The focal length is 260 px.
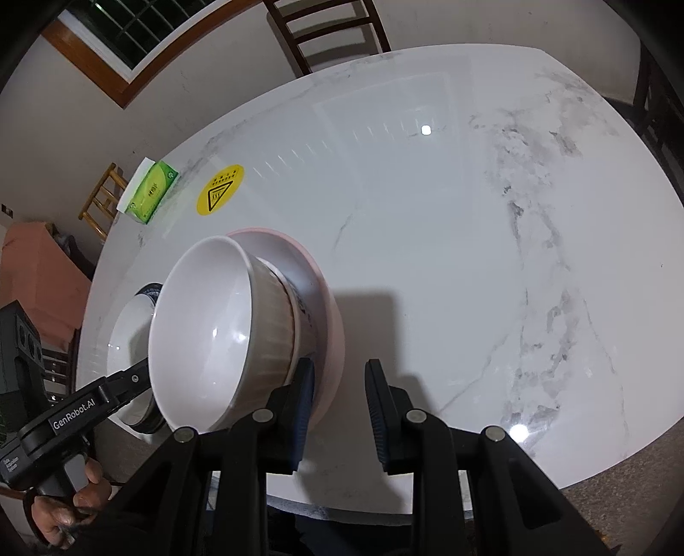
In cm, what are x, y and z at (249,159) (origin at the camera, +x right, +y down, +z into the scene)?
(-13.6, -21.1, 35.2)

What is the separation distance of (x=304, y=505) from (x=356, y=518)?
6.4 cm

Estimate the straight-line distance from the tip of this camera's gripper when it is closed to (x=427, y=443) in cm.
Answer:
7.1

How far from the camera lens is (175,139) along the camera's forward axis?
982mm

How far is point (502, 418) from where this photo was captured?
14.1 cm

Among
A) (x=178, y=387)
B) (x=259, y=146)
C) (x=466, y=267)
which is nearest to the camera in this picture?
(x=178, y=387)

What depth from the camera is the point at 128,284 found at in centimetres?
38.8

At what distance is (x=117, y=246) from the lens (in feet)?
1.63

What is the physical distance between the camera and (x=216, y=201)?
1.123ft

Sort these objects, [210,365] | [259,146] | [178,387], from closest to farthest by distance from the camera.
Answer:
[178,387]
[210,365]
[259,146]

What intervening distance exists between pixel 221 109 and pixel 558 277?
52.85 inches

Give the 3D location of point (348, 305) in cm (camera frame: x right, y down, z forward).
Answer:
(0.8, 0.7, 21.1)

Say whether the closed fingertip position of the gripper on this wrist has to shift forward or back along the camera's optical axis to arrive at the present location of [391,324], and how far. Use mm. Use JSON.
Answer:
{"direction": "forward", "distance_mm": 63}

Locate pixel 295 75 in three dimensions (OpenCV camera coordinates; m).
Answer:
(-0.182, -0.939, 0.816)

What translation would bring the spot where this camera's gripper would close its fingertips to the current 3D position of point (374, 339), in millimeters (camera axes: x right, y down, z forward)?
(26, -4, 64)

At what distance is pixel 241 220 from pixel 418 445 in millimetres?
306

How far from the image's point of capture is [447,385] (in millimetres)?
164

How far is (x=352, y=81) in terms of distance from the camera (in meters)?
0.35

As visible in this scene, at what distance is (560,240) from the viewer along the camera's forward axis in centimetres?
15.9

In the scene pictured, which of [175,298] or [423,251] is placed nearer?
[175,298]

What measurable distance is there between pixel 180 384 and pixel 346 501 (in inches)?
5.82

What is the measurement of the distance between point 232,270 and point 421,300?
5.26 inches

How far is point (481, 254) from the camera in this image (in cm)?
18.4

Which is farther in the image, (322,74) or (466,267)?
(322,74)

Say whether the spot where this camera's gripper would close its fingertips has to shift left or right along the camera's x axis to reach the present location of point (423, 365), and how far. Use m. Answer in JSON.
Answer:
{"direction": "right", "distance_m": 0.059}

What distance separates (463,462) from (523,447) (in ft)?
0.40

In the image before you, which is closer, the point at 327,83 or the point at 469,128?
the point at 469,128
